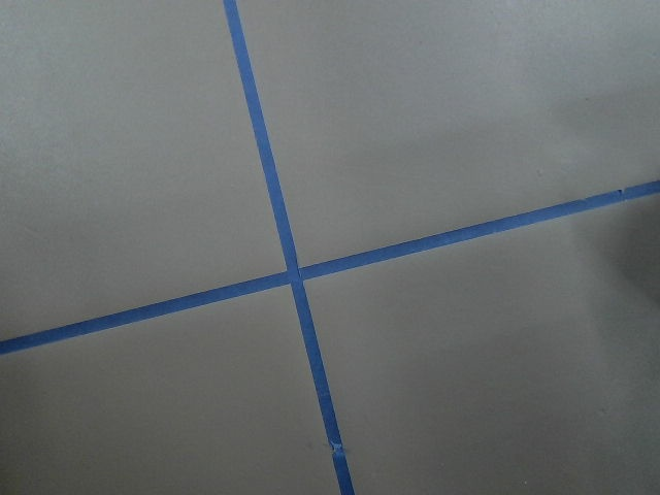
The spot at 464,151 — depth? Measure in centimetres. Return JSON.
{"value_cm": 38.2}
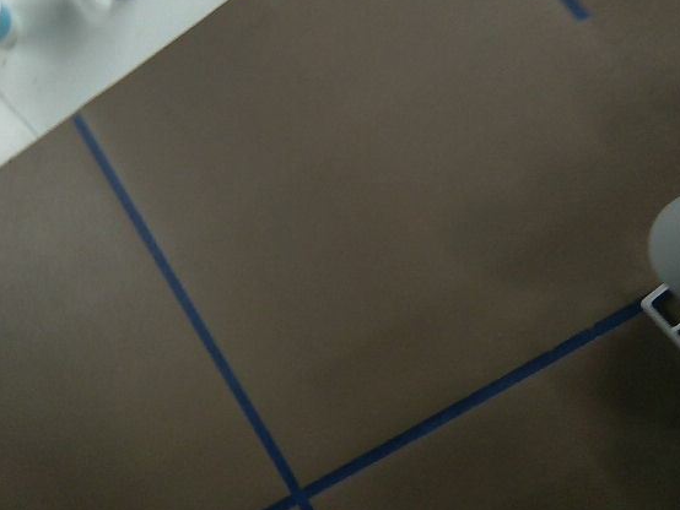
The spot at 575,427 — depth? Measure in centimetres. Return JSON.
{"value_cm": 43.6}
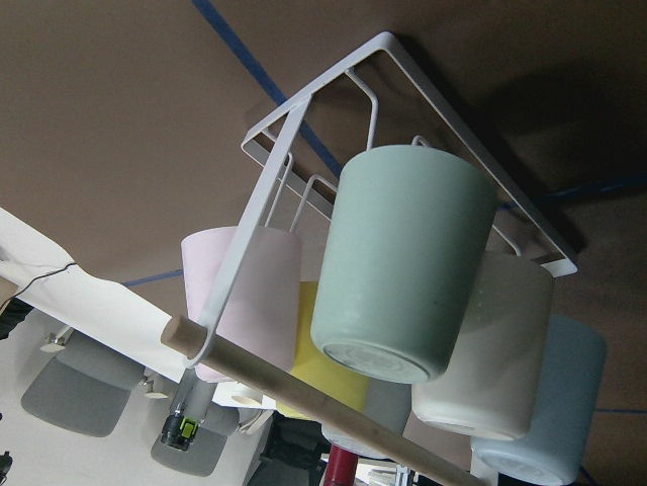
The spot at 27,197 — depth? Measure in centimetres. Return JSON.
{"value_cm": 49.0}
